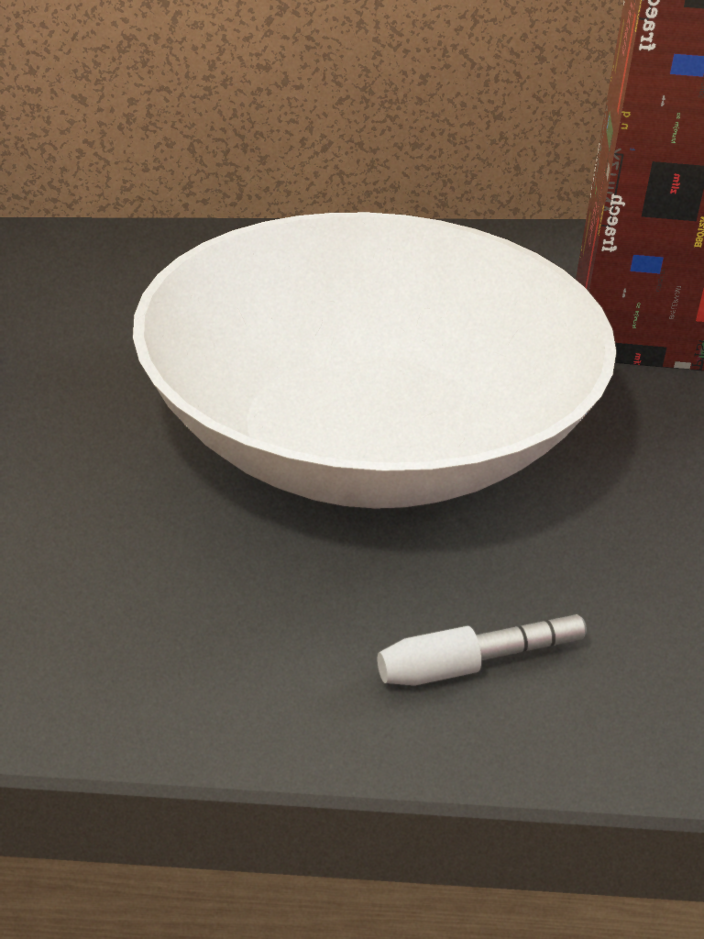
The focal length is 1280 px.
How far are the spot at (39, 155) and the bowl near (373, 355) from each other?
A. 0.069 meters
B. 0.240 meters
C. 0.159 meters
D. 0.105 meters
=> C
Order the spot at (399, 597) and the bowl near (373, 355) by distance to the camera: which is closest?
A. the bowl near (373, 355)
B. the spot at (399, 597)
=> B
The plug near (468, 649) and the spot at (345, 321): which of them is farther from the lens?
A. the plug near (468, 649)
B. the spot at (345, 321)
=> B
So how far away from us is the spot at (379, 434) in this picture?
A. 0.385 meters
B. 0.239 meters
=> A
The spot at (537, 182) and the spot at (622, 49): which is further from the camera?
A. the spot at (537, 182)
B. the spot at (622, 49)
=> A
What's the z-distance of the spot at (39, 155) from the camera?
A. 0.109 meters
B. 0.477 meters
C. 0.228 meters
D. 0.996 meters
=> B
